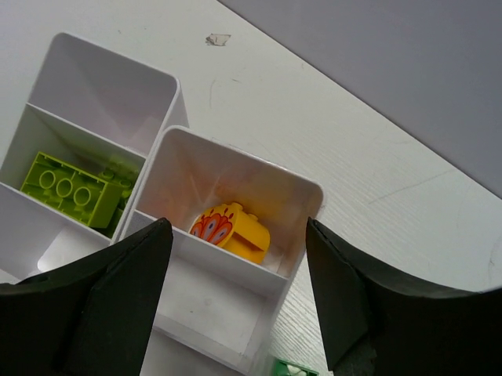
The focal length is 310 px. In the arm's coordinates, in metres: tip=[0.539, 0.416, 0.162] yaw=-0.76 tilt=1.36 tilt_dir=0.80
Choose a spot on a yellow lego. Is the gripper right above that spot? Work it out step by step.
Yellow lego: pixel (230, 229)
Where the gripper would land: (238, 256)
Gap right in the picture ≈ -0.005 m
Gap up in the picture ≈ 0.017 m
Picture right, in the arm's axes = (cos(yaw), sin(yaw)) = (cos(-0.76), sin(-0.76)) = (0.725, -0.689)
Picture up, in the arm's axes = (-sin(yaw), cos(yaw)) = (0.689, 0.725)
Move = gap right * picture right + gap up * picture up = -0.005 * (0.725, -0.689) + 0.017 * (0.689, 0.725) = (0.008, 0.016) m
New position = tip + move = (0.539, 0.416) + (0.008, 0.016) = (0.547, 0.432) m
Distance to move = sqrt(0.008^2 + 0.016^2) = 0.018 m
Lined up (within 0.02 m)? 0.018 < 0.02, so yes
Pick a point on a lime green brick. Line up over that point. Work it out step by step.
Lime green brick: pixel (81, 195)
Where the gripper would land: (238, 256)
Gap right in the picture ≈ -0.107 m
Gap up in the picture ≈ 0.037 m
Picture right, in the arm's axes = (cos(yaw), sin(yaw)) = (cos(-0.76), sin(-0.76)) = (0.725, -0.689)
Picture up, in the arm's axes = (-sin(yaw), cos(yaw)) = (0.689, 0.725)
Move = gap right * picture right + gap up * picture up = -0.107 * (0.725, -0.689) + 0.037 * (0.689, 0.725) = (-0.052, 0.101) m
New position = tip + move = (0.539, 0.416) + (-0.052, 0.101) = (0.487, 0.517) m
Distance to move = sqrt((-0.052)^2 + 0.101^2) = 0.114 m
Lined up before moving (within 0.02 m)? 0.114 >= 0.02, so no
